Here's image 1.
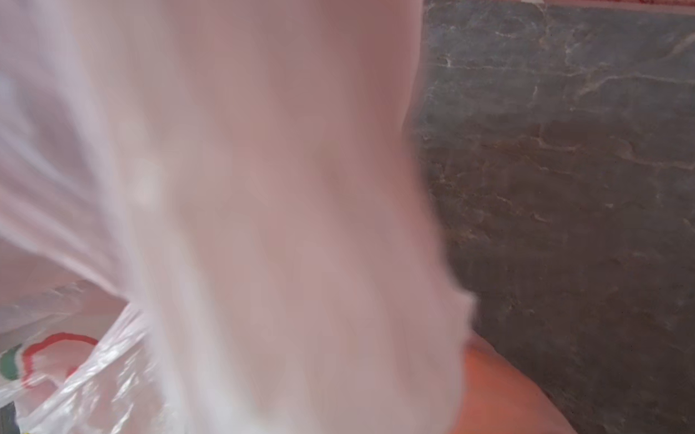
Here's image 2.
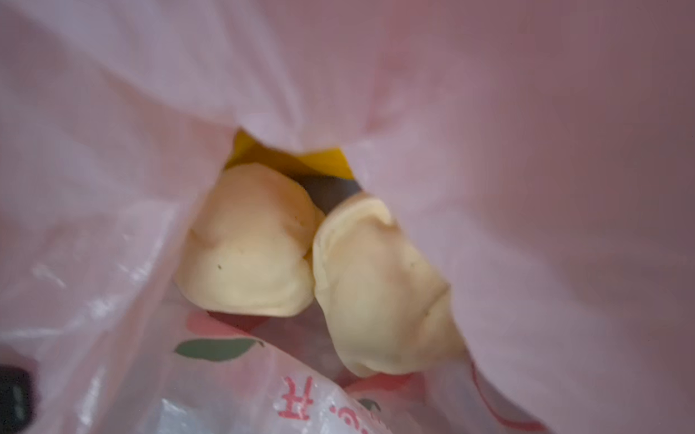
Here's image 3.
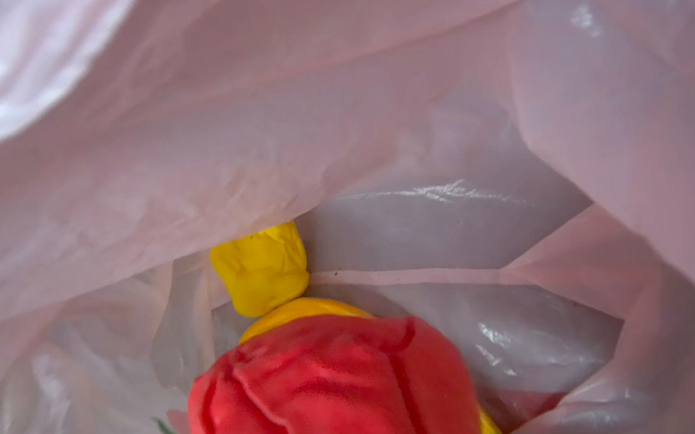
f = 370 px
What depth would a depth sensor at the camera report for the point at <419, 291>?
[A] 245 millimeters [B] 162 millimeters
A

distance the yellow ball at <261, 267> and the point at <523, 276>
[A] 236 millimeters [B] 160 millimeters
B

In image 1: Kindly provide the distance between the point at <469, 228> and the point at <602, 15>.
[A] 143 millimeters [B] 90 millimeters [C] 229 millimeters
C

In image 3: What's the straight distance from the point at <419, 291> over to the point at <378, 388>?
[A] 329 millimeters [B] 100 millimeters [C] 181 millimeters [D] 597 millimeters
C

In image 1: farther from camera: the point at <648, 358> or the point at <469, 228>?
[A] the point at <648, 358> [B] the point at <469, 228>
B

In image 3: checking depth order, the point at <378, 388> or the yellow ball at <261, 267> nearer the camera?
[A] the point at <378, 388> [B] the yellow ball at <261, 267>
A

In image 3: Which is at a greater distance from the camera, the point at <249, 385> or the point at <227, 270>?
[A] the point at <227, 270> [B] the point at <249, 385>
A

